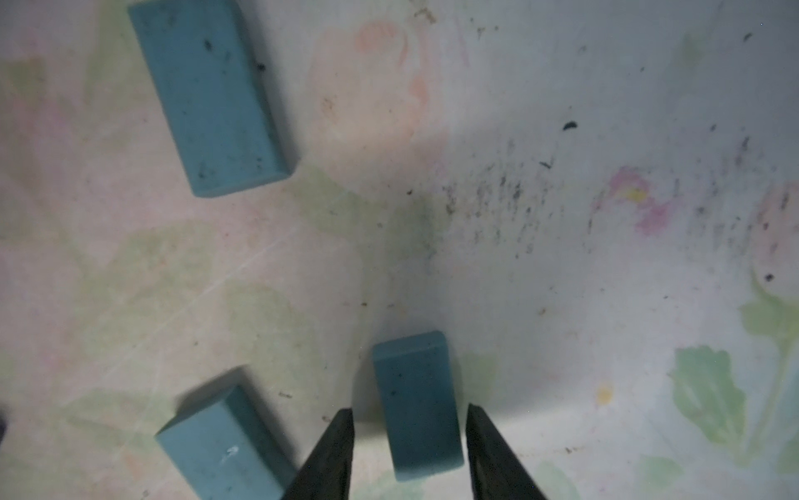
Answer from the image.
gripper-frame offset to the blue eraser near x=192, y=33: Left: 5.4 cm, up: 10.4 cm, forward: 2.4 cm
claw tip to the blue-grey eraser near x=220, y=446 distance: 5.9 cm
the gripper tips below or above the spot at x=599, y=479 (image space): Above
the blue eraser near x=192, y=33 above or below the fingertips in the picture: Above
